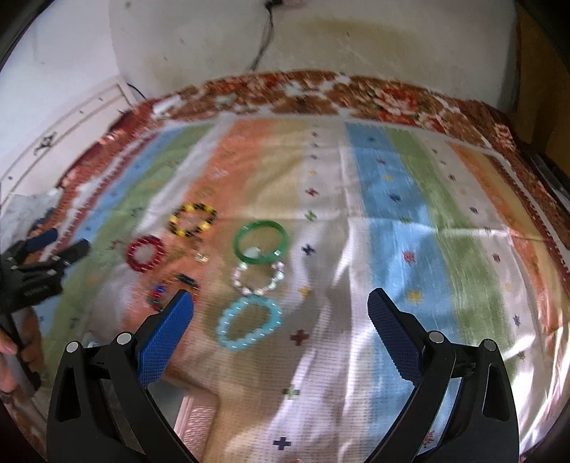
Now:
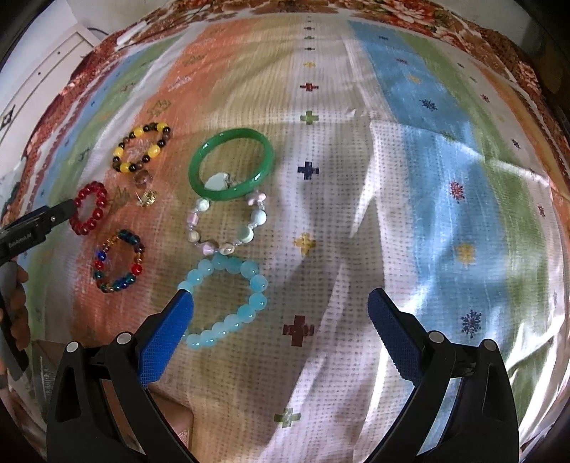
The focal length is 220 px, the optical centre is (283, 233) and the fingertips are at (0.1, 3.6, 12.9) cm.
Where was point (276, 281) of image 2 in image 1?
[287, 311]
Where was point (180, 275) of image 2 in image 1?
[224, 306]
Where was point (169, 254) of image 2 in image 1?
[217, 293]
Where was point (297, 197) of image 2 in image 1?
[301, 265]
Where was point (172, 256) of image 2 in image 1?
[219, 294]
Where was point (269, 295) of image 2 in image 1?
[282, 319]
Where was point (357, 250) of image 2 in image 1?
[335, 295]
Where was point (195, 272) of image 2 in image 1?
[236, 304]
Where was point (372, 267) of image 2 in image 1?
[344, 304]
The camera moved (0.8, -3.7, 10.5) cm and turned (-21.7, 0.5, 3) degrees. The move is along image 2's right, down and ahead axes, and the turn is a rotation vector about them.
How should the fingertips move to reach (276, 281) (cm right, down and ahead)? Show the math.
Same point in image 1: (287, 311)
Lens distortion: too large to triangulate
Estimated depth: about 13.9 cm
Right of the camera = (x - centre x) * depth / focal length = (276 - 283) * 13.9 / 220 = -0.4 cm
Down from the camera = (y - centre y) * depth / focal length = (281 - 233) * 13.9 / 220 = 3.0 cm
From the fingertips = (right, down, depth) - fingertips = (-0.4, 3.0, 13.9) - (0.1, 3.6, 12.9) = (-0.5, -0.6, 1.0) cm
Between the fingers? maybe
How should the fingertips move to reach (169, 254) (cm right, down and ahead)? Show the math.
Same point in image 1: (217, 293)
Lens distortion: too large to triangulate
Estimated depth: about 15.2 cm
Right of the camera: about -8.8 cm
Down from the camera: about 1.6 cm
From the fingertips = (right, down, depth) - fingertips = (-8.8, 1.6, 15.2) - (0.1, 3.6, 12.9) = (-8.9, -2.0, 2.3) cm
Between the fingers? no
